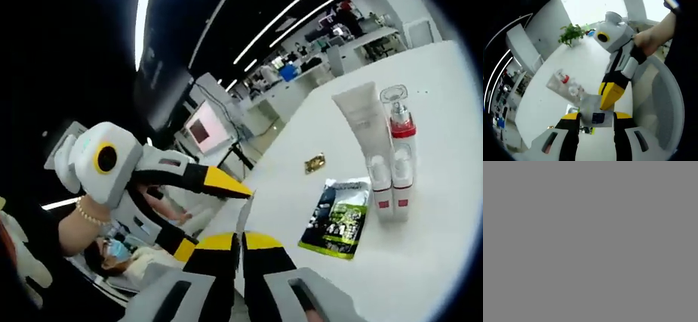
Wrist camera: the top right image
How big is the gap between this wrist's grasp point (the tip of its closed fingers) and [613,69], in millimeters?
84

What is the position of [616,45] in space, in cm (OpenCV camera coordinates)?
(5.0, -7.1, 13.0)

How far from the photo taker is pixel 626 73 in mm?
97

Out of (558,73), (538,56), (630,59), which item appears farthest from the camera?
(538,56)

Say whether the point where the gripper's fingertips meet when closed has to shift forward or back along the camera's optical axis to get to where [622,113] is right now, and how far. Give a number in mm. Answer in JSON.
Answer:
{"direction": "back", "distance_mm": 33}

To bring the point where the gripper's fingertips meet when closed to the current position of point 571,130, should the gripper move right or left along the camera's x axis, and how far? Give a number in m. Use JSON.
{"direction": "left", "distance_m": 0.018}

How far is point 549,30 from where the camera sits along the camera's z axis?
1.888m

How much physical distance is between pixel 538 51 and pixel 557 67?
132.07 inches

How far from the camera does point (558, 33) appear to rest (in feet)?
6.689

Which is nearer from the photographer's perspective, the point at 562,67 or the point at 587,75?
the point at 587,75

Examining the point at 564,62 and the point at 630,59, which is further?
the point at 564,62

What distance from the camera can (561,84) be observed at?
254 mm

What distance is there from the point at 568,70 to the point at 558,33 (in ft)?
8.136

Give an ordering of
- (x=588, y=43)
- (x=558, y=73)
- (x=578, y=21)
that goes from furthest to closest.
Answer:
1. (x=578, y=21)
2. (x=588, y=43)
3. (x=558, y=73)

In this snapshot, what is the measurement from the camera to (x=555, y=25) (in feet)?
5.735

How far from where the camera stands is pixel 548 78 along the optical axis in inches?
23.70

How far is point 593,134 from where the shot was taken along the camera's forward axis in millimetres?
224

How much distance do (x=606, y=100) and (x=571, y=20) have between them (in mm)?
2608

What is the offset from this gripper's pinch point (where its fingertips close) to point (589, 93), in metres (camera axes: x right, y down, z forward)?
(-0.008, 0.016, 0.230)

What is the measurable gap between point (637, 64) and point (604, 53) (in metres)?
0.489

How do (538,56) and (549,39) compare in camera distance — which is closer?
(538,56)

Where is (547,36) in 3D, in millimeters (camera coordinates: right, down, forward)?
(-1809, -1780, 2078)

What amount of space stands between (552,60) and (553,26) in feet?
6.981

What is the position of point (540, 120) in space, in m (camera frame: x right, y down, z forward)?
(-0.346, 0.271, 0.324)

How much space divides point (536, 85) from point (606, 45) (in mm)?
816

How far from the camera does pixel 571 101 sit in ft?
1.014

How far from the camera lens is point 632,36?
0.111 m
